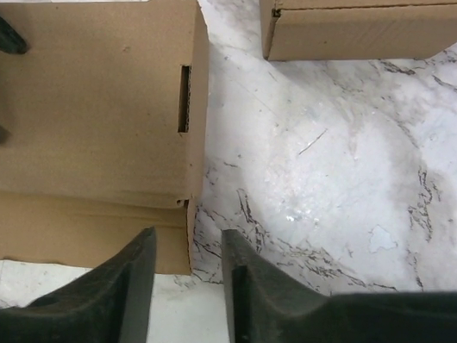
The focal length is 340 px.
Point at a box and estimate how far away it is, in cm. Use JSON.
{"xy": [97, 111], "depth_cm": 15.4}
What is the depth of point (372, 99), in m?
0.193
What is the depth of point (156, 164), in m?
0.153
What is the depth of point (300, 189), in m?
0.199
